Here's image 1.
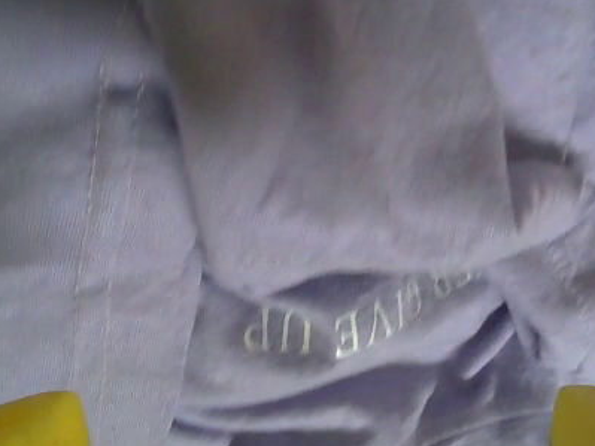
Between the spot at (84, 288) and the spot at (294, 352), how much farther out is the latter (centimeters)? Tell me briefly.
3.2cm, approximately.
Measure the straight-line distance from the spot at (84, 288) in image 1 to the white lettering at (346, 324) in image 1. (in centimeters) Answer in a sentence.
I get 7.2cm.
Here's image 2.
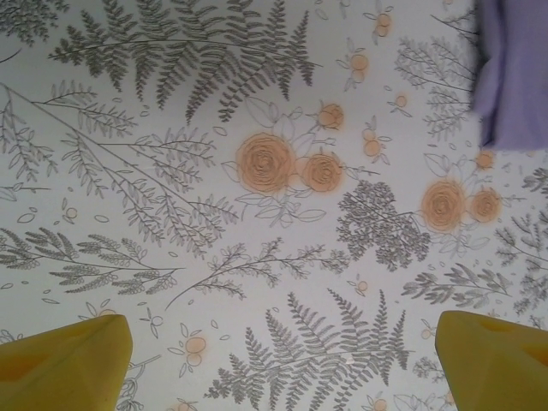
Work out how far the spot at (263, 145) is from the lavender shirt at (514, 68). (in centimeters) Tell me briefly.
Estimated: 20.3cm.
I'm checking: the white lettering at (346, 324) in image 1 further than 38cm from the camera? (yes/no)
no
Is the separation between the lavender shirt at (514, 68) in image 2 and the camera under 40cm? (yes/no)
yes
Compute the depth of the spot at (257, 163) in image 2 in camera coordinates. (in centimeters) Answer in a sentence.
It's roughly 22.2cm from the lens.
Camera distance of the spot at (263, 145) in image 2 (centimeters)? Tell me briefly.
22.2cm.
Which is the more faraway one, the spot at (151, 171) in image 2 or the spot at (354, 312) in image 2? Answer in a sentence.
It's the spot at (354, 312) in image 2.
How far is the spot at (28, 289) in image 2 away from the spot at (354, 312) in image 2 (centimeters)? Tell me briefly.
roughly 21.3cm
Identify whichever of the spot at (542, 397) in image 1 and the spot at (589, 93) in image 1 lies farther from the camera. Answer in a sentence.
The spot at (542, 397) in image 1 lies farther out.
